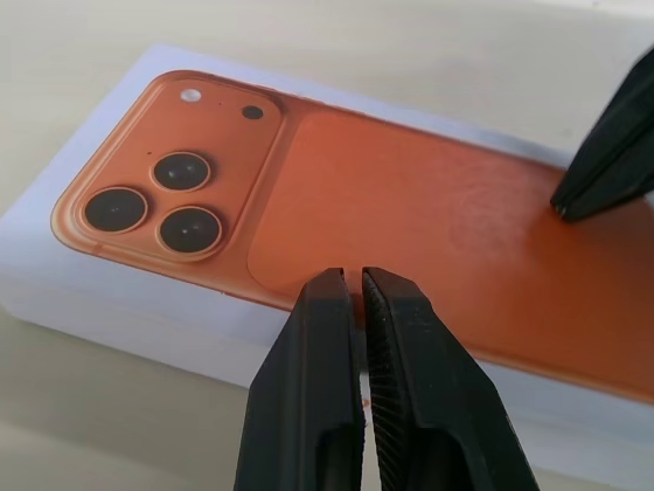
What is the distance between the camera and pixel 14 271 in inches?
3.74

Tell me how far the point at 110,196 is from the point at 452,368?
3.55 inches

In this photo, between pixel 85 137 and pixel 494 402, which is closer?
pixel 494 402

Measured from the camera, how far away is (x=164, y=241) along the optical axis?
0.107m

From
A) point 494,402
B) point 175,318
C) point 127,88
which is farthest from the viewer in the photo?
point 127,88

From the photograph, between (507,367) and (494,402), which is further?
(507,367)

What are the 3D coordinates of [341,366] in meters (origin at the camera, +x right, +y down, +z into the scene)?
(0.002, 0.017, 0.065)

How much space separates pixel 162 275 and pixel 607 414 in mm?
99

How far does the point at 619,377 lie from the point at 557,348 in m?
0.013

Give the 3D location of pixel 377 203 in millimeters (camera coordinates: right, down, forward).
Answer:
(13, -11, 124)

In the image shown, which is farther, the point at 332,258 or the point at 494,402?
the point at 332,258

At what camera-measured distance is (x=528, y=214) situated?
0.131 metres

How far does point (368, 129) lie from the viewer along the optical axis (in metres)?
0.137

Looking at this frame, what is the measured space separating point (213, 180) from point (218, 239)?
0.020m

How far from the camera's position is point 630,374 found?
0.102 meters

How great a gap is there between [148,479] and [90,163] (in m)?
0.079

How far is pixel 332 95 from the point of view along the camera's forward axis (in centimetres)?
14.3

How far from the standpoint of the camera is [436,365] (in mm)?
66

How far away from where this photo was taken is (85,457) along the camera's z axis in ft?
0.338

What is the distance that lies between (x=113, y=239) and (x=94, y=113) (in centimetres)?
4.4

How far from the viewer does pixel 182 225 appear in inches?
4.35

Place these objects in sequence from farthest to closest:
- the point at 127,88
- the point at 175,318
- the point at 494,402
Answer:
the point at 127,88 > the point at 175,318 > the point at 494,402

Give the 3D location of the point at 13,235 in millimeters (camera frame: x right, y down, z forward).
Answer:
(-70, -2, 99)
